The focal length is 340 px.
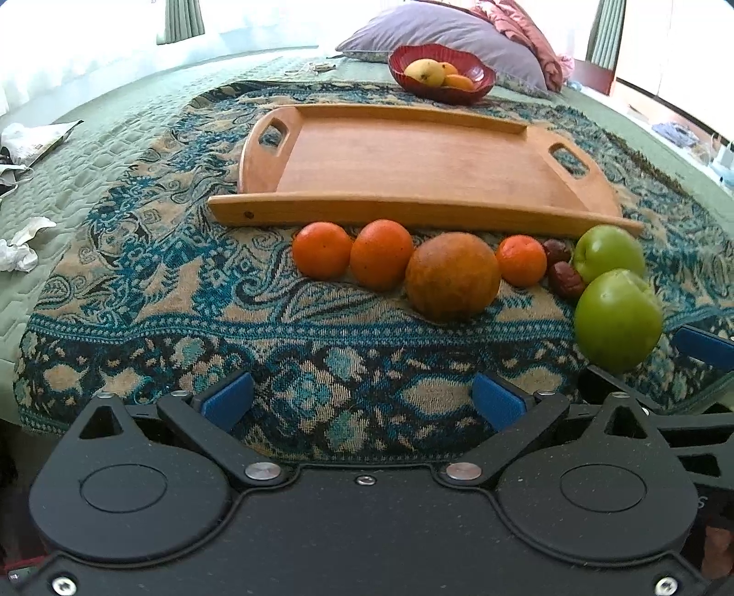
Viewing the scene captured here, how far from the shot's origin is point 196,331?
0.557 ft

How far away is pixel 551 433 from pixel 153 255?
0.857ft

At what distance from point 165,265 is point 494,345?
21.0 cm

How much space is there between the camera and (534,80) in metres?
0.78

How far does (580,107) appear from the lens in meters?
0.79

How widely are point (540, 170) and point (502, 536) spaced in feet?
1.26

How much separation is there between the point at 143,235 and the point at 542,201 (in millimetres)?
349

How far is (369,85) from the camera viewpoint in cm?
57.1

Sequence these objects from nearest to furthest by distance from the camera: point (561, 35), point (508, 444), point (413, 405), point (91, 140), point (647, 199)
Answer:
point (508, 444)
point (413, 405)
point (647, 199)
point (91, 140)
point (561, 35)

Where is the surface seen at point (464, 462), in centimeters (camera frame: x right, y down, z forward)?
(2.0, 3.6, 6.2)

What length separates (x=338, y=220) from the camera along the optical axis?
0.789 feet

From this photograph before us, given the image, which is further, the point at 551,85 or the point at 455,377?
the point at 551,85

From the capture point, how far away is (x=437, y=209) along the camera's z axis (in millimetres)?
234

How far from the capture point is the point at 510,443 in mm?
67

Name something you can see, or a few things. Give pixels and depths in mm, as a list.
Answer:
- small tangerine (522, 260): 201 mm
- red bowl (442, 74): 545 mm
- empty wooden tray (413, 155): 331 mm

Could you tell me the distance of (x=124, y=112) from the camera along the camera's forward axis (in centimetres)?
59.7

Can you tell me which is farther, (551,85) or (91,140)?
(551,85)

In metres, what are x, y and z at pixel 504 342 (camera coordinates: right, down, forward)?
(0.076, 0.029, 0.176)
